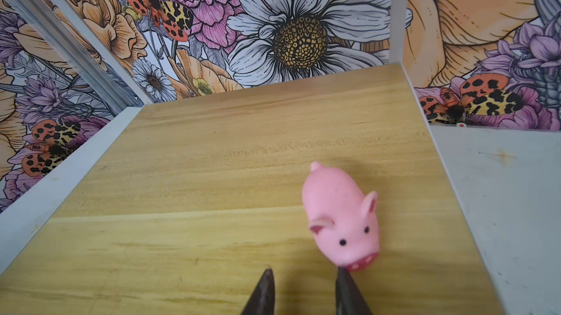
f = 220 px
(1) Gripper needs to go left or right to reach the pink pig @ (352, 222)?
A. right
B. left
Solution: A
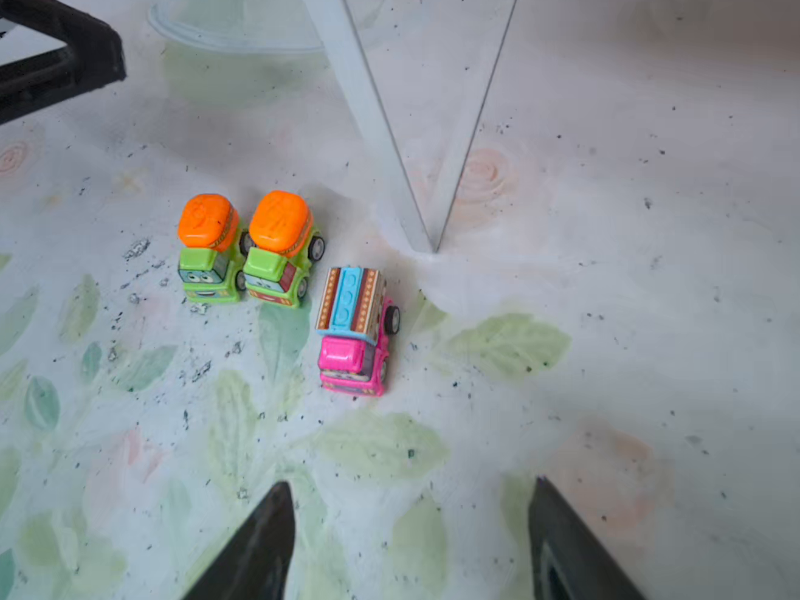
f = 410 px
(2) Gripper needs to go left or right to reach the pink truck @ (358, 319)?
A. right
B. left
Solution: B
